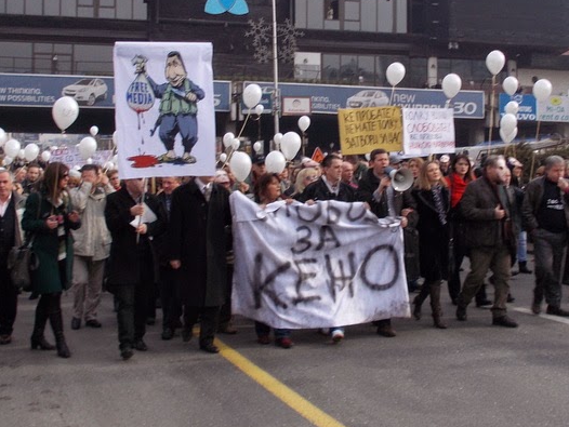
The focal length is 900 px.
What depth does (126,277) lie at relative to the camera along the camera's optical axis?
825 cm

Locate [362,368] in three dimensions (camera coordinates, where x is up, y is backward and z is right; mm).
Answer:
(-1286, -7649, 657)

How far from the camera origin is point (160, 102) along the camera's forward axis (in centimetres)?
815

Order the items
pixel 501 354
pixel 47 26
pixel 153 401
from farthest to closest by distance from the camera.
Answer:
1. pixel 47 26
2. pixel 501 354
3. pixel 153 401

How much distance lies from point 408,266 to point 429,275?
24cm

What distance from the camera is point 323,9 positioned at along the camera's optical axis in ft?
167

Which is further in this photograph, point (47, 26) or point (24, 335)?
point (47, 26)

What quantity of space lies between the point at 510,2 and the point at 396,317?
157 ft

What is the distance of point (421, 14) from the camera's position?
5321 cm

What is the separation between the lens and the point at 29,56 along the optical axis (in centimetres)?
4583

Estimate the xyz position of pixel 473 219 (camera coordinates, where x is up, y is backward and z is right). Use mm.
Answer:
(-63, -9245, 1934)

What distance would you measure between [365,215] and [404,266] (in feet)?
2.20

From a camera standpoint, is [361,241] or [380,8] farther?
[380,8]

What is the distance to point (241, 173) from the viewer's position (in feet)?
46.3

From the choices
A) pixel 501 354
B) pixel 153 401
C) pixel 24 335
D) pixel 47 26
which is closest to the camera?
pixel 153 401

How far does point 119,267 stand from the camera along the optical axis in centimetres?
825

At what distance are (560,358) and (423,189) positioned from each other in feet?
7.76

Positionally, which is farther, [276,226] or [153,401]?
[276,226]

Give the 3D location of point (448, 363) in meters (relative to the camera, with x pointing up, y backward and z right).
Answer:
(-1.26, -7.70, 1.38)

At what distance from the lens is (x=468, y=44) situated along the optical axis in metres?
53.2

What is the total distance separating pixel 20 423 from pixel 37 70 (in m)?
41.7

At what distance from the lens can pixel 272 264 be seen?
29.2 ft

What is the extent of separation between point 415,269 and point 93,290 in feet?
12.6
